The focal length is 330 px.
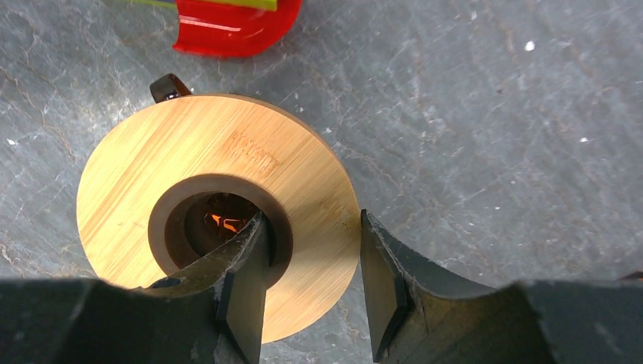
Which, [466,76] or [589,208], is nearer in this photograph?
[466,76]

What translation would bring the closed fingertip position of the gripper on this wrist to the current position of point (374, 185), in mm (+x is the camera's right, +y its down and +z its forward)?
(46, -15, 120)

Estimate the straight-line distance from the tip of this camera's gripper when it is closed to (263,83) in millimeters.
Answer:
138

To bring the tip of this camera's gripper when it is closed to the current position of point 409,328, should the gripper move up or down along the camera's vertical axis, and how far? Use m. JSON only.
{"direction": "down", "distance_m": 0.017}

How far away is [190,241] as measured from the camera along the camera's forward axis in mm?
153

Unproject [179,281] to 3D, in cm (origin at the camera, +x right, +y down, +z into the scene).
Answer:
(-3.2, 2.3, 7.5)

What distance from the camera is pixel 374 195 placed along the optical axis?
0.271m

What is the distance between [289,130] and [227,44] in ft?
0.406

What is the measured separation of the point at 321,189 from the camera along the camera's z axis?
133mm

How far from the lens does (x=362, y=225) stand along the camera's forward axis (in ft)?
0.462

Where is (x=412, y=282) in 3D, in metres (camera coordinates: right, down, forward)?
(0.021, 0.023, 0.075)

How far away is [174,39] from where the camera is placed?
232 mm

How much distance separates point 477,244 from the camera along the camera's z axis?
0.292 m

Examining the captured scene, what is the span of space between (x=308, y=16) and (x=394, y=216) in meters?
0.171

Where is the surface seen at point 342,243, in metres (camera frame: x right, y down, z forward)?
(0.010, 0.026, 0.141)

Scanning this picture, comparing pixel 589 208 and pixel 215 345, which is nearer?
pixel 215 345

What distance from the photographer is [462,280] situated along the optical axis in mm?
76

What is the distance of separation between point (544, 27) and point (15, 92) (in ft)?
1.310

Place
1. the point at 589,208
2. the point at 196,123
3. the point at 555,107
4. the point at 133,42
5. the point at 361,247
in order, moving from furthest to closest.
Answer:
the point at 589,208
the point at 555,107
the point at 133,42
the point at 361,247
the point at 196,123

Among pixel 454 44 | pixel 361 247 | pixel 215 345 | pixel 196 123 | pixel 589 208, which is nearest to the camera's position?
pixel 215 345

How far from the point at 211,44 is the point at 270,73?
4.7 cm

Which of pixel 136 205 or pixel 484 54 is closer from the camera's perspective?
pixel 136 205

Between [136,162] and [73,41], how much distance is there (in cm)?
16.4

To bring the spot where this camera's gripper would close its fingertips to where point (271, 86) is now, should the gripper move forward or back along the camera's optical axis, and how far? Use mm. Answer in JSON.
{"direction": "forward", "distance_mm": 96}

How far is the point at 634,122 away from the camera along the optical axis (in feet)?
0.950

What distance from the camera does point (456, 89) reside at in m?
0.264

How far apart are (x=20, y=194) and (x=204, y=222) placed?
0.181 m
